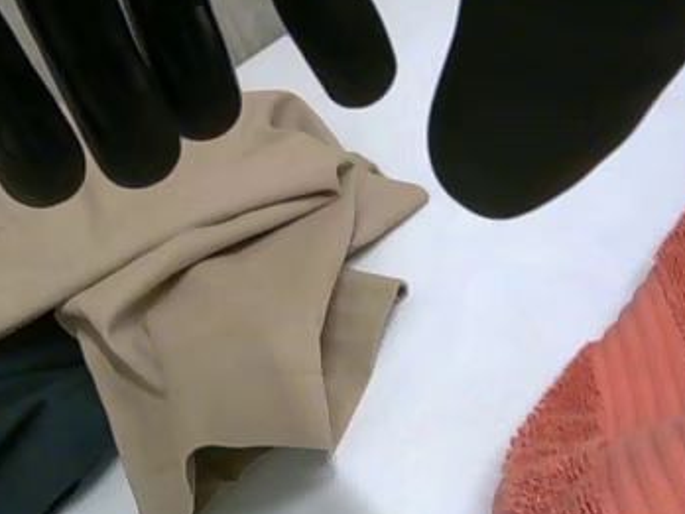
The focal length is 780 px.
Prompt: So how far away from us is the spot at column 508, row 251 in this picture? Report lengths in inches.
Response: 15 in.

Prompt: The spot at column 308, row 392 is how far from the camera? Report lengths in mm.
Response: 316 mm.

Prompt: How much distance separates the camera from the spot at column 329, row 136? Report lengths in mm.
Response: 447 mm.

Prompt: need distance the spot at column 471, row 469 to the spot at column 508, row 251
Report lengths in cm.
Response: 11 cm.

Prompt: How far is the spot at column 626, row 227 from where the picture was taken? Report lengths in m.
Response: 0.36 m.

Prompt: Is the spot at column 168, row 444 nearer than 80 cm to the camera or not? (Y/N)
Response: Y.

